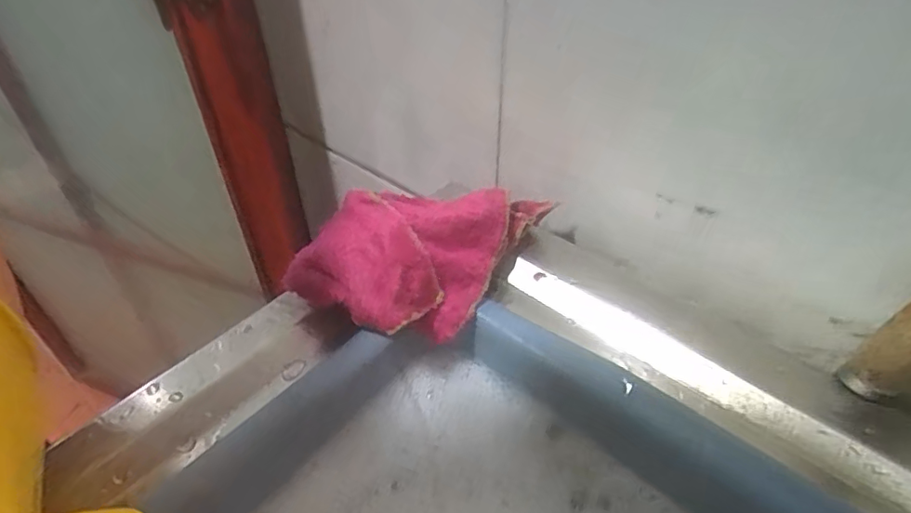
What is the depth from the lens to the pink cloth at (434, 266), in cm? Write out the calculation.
Edges: (283, 283), (553, 204)
True size parallel to the image plane ≈ 17.2 cm
Size in the image = √((553 − 283)² + (283 − 204)²) = 281 px
Focal length ≈ 550 px
Distance from the camera = focal length × true size / size in the image = 550 × 17.2 / 281 = 33.7 cm
